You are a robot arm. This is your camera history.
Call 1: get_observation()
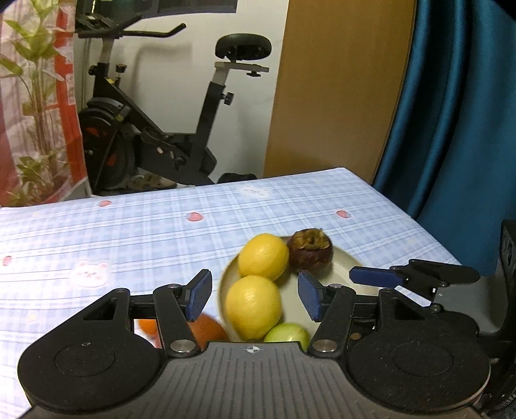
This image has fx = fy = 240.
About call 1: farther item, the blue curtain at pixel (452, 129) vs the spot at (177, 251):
the blue curtain at pixel (452, 129)
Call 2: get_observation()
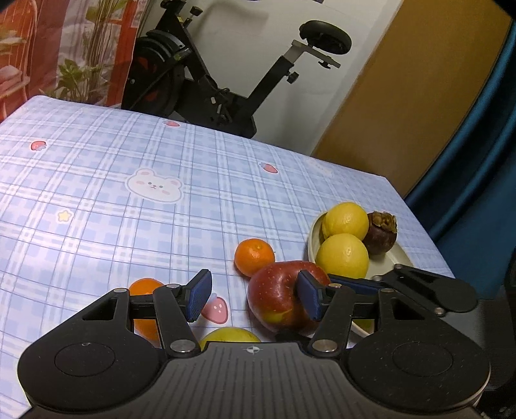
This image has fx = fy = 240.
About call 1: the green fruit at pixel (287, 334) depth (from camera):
191 mm
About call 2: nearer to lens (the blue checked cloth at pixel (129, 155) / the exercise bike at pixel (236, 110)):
the blue checked cloth
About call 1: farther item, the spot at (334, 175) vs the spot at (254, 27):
the spot at (254, 27)
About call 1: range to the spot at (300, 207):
437 mm
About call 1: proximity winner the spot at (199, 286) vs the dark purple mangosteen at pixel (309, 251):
the spot at (199, 286)
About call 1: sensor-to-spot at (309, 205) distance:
446 mm
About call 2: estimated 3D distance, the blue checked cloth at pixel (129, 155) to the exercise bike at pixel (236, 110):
816 mm
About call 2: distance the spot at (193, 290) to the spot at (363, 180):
515 mm
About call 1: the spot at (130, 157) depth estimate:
1035 mm
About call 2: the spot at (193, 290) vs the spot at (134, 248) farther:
the spot at (134, 248)
